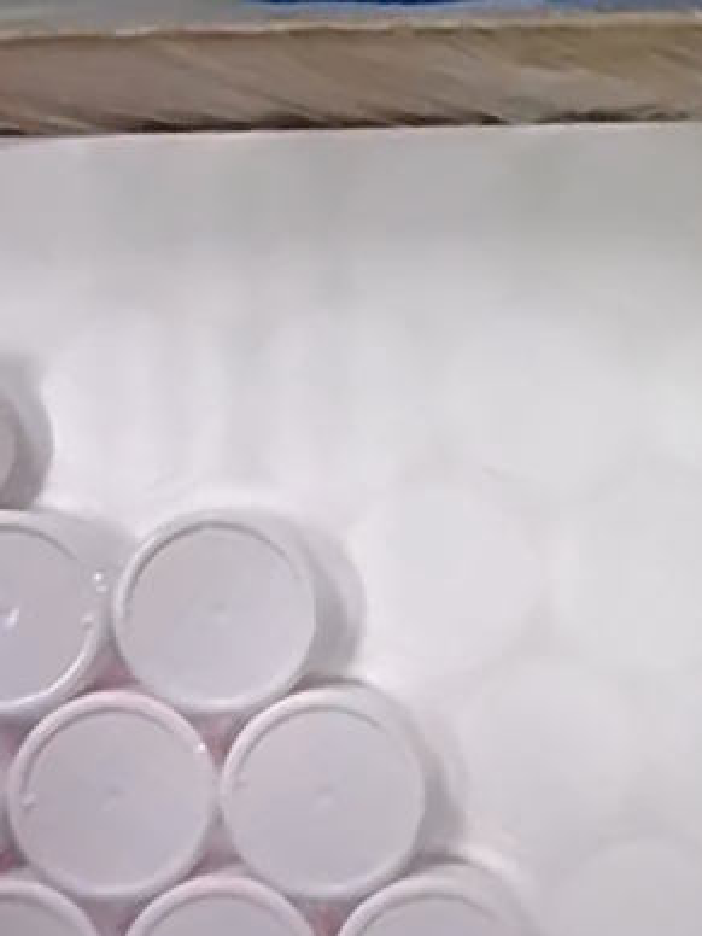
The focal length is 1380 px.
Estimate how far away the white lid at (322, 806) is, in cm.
52.2
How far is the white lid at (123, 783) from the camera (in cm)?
51.3
